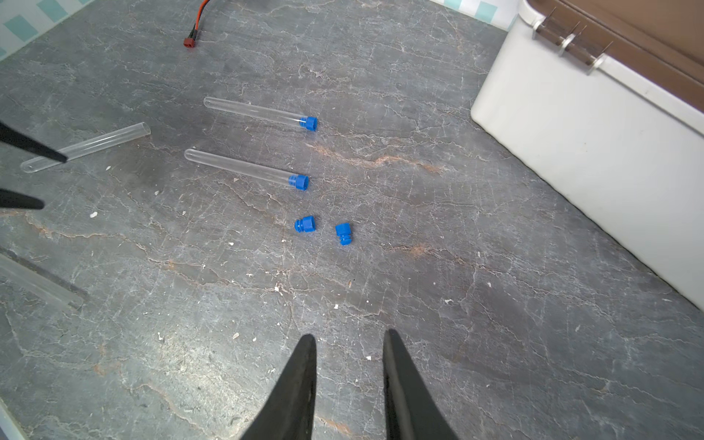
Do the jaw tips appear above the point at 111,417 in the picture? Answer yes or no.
Yes
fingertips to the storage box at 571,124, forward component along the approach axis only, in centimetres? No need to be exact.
19 centimetres
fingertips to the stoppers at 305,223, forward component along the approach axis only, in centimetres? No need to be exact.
17 centimetres
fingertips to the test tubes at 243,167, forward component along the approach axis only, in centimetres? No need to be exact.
24 centimetres
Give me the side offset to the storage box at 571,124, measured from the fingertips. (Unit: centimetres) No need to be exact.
Right 21 centimetres
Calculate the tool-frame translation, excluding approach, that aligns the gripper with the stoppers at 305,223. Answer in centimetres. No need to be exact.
Left 5 centimetres, then down 4 centimetres
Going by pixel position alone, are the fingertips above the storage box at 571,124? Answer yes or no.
No
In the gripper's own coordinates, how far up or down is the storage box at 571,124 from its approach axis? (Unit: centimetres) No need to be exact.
Up 5 centimetres
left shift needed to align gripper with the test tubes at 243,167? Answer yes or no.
Yes
